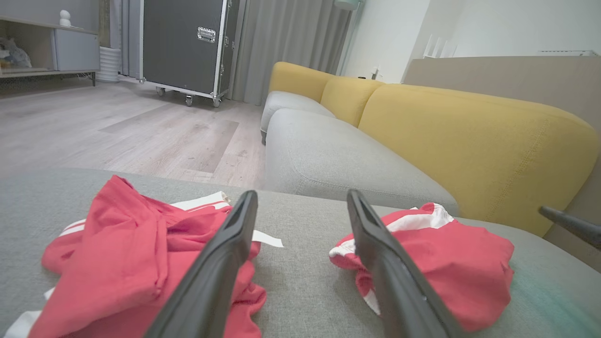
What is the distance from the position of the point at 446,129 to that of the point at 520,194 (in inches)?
13.31

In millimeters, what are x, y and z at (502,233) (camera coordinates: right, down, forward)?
(446, 118, 495)

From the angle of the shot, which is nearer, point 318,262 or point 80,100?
point 318,262

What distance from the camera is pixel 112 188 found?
0.669 feet

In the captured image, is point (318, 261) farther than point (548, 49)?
No

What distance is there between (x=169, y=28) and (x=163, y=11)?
5.19 inches

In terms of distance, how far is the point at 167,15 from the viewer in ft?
6.43

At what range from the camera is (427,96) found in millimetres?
1047

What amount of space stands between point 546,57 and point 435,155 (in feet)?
1.88

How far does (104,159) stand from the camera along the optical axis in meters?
1.03

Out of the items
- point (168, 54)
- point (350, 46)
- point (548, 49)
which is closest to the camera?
point (548, 49)

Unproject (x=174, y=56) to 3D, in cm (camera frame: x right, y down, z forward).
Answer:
(-118.2, -116.2, 210.6)

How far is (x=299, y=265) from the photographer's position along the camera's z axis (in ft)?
0.77

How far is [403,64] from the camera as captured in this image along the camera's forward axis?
1.76 meters

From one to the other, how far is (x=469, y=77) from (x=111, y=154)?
185.1 cm

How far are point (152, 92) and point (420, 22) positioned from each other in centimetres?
266.1

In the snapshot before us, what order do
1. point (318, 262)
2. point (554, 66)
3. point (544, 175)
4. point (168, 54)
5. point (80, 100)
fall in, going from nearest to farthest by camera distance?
point (318, 262), point (544, 175), point (554, 66), point (80, 100), point (168, 54)

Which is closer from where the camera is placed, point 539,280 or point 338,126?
point 539,280

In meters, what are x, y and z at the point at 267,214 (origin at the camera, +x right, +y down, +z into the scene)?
(-0.046, 0.047, 0.313)

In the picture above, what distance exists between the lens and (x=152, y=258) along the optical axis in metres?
0.12

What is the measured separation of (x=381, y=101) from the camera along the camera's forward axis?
1.41 m

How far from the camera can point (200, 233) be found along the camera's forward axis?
16.3cm

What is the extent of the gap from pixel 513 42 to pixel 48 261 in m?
1.92
